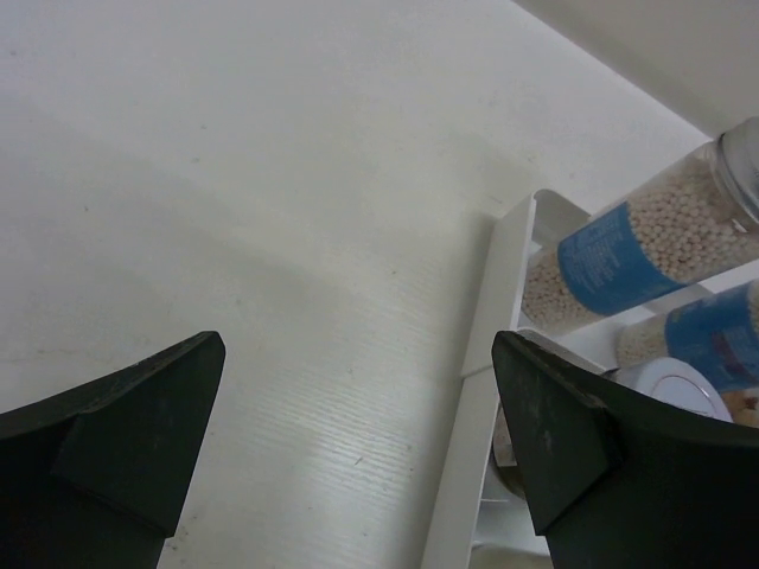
I need to move sideways to line up with the blue-labelled jar at 629,243, and the move is 13.7 centimetres right.
Along where the gripper points, the separation between its tips and the blue-labelled jar at 629,243 is 8.6 centimetres.
